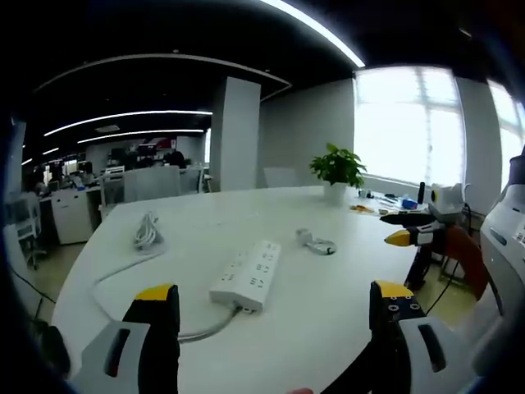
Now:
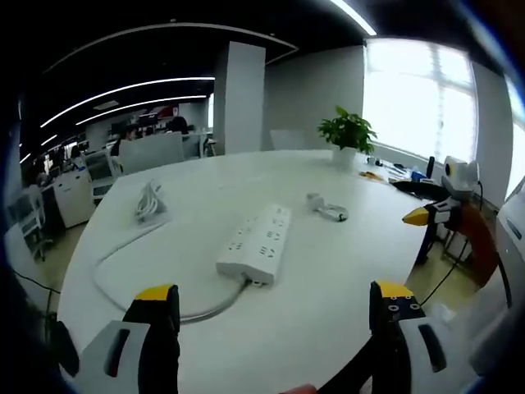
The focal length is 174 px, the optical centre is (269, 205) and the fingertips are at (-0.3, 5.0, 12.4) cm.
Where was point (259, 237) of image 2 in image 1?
[249, 269]
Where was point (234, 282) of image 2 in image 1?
[225, 309]
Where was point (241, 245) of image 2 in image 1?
[233, 276]
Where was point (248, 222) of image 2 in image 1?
[240, 256]
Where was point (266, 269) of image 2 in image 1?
[255, 298]
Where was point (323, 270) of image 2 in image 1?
[311, 299]
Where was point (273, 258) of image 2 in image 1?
[262, 288]
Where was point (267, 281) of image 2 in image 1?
[256, 308]
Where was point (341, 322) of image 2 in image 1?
[329, 346]
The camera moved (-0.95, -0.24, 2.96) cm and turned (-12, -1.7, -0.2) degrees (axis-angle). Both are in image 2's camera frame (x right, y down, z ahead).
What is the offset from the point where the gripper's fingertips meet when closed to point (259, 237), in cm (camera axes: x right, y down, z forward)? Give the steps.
In image 1: (249, 269)
Lens distortion: small
With the camera's turn undone = (249, 269) rotated by (12, 1.7, 0.2) degrees = (255, 230)
Disparity in y = 230 − 237 = -7 px, too small to triangulate
Depth by eye ≈ 29.1 cm
Right of the camera ≈ -1.8 cm
Down from the camera ≈ 5.5 cm
Offset = (right, down, depth) − fingertips = (-1.8, 5.5, 29.1) − (-0.3, 5.0, 12.4) = (-1.5, 0.5, 16.7) cm
Would closing now pinch that exact spot? no
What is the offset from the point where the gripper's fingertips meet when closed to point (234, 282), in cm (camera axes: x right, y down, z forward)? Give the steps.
In image 1: (225, 309)
Lens distortion: too large to triangulate
Depth by eye ≈ 23.4 cm
Right of the camera ≈ -5.2 cm
Down from the camera ≈ 11.4 cm
Offset = (right, down, depth) − fingertips = (-5.2, 11.4, 23.4) − (-0.3, 5.0, 12.4) = (-4.9, 6.4, 11.0) cm
Would closing now pinch that exact spot? no
